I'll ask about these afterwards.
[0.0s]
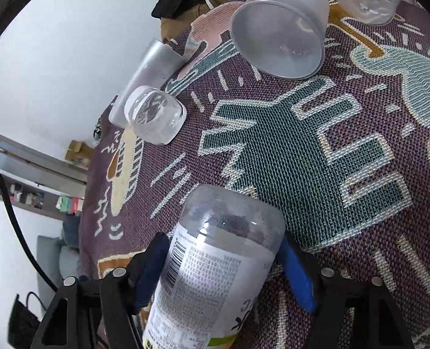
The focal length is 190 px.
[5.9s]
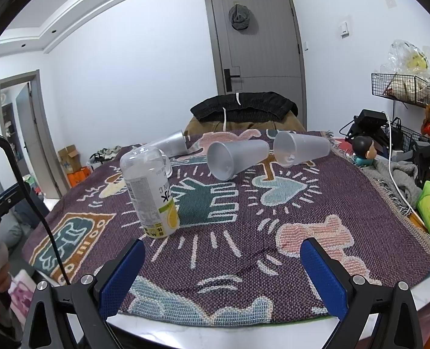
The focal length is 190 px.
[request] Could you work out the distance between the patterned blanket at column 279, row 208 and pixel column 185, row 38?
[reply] 189.6cm.
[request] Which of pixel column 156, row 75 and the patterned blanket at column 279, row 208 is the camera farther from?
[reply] Pixel column 156, row 75.
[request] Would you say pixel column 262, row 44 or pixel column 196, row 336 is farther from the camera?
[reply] Pixel column 262, row 44.
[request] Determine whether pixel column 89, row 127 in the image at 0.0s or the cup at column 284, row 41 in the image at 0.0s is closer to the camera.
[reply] The cup at column 284, row 41 in the image at 0.0s.
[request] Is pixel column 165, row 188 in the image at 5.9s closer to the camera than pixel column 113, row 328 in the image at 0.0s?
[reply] Nope.
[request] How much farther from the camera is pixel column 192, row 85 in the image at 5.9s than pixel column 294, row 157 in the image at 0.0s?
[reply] 158.4cm.
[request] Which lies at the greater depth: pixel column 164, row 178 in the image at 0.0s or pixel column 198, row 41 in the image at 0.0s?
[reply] Pixel column 198, row 41 in the image at 0.0s.
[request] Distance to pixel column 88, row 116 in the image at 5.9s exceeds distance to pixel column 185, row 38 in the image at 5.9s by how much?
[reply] 42.1cm.
